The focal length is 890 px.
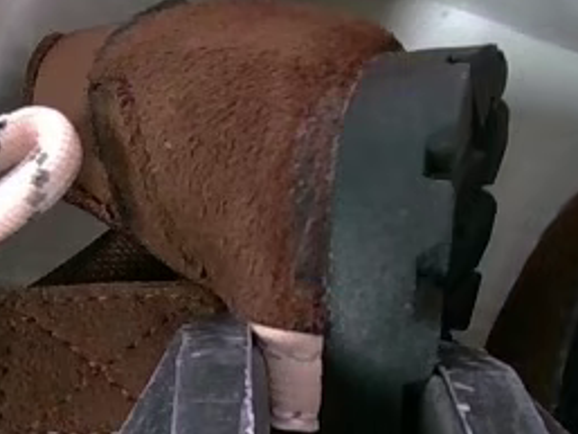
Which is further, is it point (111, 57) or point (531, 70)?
point (531, 70)

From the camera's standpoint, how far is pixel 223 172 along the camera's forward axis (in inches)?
3.91

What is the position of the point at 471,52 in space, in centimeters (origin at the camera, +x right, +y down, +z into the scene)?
(1.9, -1.7, 9.5)

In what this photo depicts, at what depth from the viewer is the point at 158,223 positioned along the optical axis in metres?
0.105

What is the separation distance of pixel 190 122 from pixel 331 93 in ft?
0.057

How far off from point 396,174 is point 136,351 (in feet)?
0.130

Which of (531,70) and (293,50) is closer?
(293,50)

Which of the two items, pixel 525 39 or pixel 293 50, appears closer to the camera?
pixel 293 50

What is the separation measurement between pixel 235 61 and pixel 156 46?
0.038 feet

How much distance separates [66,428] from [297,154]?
0.045m

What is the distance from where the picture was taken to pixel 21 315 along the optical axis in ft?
0.362

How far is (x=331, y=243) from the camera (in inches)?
3.53

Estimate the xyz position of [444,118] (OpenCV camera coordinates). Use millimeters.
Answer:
(15, -10, 90)

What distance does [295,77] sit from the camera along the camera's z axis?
99mm

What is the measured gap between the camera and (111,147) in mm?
108

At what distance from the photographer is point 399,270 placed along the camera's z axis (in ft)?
0.289

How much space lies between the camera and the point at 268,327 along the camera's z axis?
0.093 meters

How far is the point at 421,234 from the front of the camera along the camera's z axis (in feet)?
0.288

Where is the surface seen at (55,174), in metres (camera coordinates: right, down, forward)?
(-0.027, -0.005, 0.102)

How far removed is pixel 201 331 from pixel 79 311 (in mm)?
22
